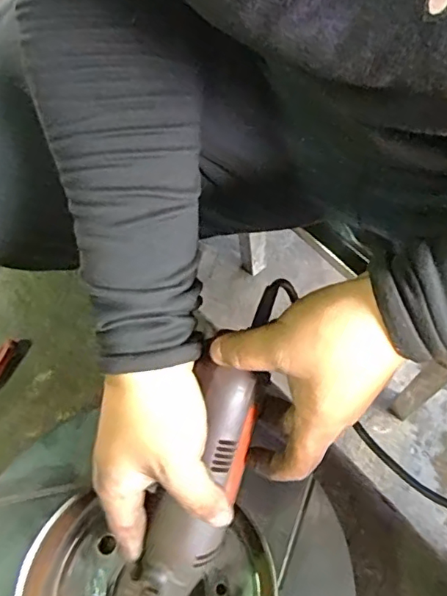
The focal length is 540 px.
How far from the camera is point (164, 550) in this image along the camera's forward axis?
0.31m

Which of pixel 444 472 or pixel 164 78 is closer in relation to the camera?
pixel 164 78

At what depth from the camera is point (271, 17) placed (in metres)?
0.18

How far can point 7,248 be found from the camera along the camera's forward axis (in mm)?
389

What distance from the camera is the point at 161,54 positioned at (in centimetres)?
27.9

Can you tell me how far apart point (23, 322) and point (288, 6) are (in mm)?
377

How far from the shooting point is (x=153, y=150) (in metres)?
0.28

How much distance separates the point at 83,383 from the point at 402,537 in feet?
0.92

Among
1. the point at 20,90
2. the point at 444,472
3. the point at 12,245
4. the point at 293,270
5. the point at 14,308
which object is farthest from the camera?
the point at 293,270

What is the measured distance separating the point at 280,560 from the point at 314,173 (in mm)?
248

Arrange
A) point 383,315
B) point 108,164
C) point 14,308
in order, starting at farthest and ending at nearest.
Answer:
point 14,308 > point 108,164 > point 383,315

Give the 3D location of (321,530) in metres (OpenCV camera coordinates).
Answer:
(0.064, 0.153, 0.346)

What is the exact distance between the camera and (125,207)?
28.0cm

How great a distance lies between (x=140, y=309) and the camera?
0.28 metres

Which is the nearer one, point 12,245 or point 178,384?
point 178,384

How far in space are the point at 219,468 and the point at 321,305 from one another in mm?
118

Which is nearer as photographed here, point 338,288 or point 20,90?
point 338,288

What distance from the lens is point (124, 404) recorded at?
0.921 ft

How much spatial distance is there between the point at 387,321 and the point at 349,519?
0.21 metres

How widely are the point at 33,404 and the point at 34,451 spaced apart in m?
0.07

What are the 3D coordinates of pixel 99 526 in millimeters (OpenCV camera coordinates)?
(-88, 165, 395)

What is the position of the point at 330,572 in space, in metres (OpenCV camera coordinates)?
(0.068, 0.174, 0.334)

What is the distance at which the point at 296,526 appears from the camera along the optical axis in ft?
1.14
